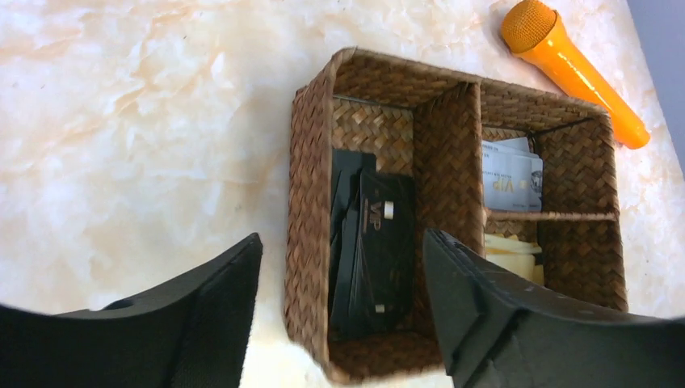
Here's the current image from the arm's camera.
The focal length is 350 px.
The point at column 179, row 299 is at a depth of 7.9 centimeters.
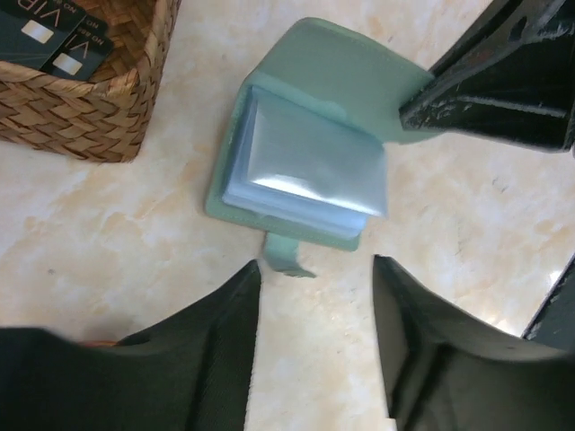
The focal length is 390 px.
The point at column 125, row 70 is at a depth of 22.8 centimeters.
